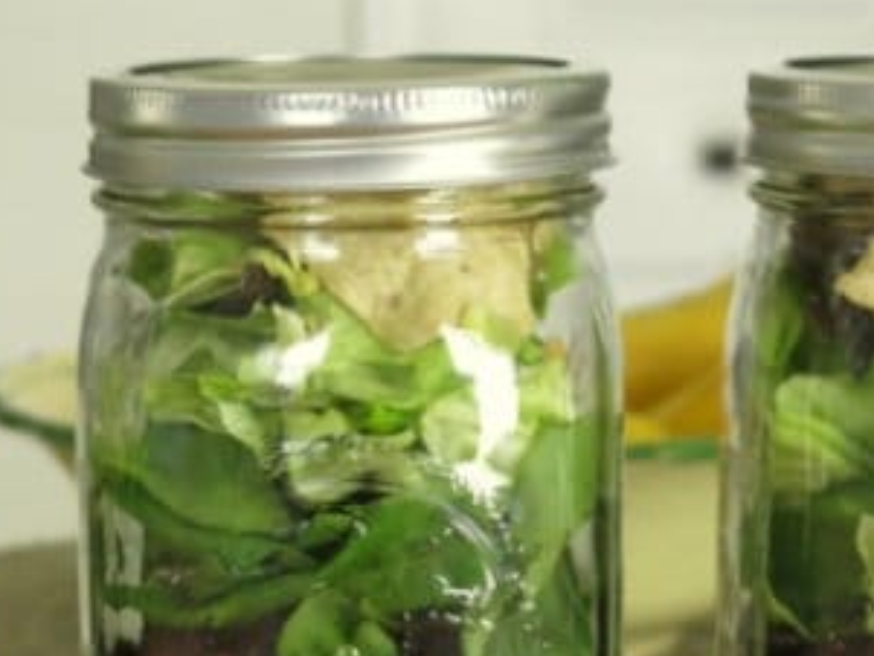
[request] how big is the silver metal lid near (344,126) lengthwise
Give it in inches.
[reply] 3.4 in
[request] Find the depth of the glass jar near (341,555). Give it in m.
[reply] 0.818 m
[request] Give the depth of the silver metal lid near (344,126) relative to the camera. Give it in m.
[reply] 0.814 m
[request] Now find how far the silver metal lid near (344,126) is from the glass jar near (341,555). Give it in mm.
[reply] 73 mm
